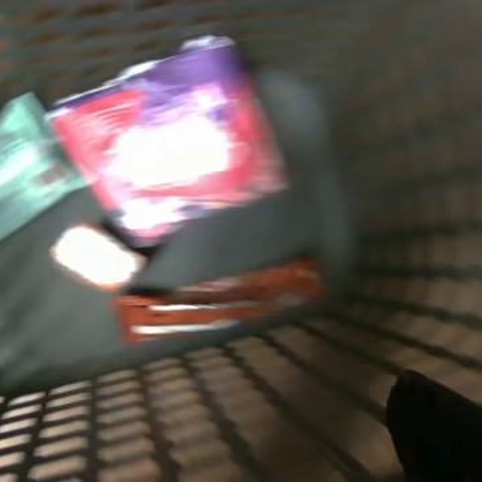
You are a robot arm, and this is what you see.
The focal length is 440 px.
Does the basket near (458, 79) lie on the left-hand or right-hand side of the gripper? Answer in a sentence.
Aligning the TCP with the basket near (458, 79) requires a shift to the right.
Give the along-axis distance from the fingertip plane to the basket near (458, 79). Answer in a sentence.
Counting only the direction the gripper points, the basket near (458, 79) is ahead of the jaw tips by 20.1cm.
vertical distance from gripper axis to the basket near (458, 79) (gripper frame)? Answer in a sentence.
In the gripper's frame, the basket near (458, 79) sits relative to its pointing line, up or down, at 4.6cm up.
